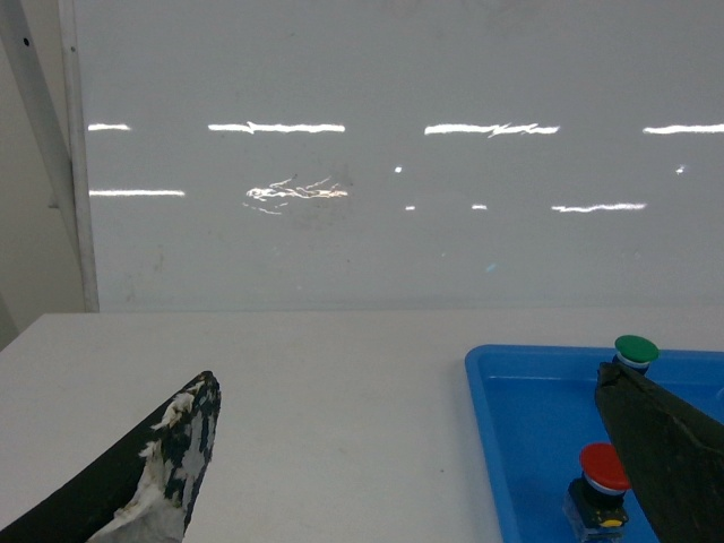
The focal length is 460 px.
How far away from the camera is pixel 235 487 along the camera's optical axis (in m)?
0.40

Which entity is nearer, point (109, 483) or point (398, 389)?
point (109, 483)

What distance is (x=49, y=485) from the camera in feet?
1.30

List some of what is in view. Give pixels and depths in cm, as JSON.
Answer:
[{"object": "green-capped button", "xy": [636, 348], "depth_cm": 43.7}, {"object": "red-capped button", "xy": [603, 484], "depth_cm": 31.1}]

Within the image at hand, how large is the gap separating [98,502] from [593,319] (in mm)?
647

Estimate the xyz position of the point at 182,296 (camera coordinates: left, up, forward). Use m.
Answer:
(0.269, -0.019, 0.645)

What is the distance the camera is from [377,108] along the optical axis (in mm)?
605

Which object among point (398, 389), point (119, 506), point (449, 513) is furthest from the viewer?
point (398, 389)

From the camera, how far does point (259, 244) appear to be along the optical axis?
2.087 feet

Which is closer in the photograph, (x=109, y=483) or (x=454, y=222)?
(x=109, y=483)

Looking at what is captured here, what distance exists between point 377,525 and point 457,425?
12.9cm

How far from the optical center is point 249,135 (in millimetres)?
605

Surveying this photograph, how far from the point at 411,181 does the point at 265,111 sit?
0.702ft

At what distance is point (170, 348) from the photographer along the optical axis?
1.842 feet

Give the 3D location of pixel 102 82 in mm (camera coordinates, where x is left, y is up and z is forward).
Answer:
(345, 258, 580)

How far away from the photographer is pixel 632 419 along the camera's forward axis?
0.297 ft

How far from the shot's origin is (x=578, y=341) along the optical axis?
1.878 feet

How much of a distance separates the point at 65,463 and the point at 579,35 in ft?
2.50
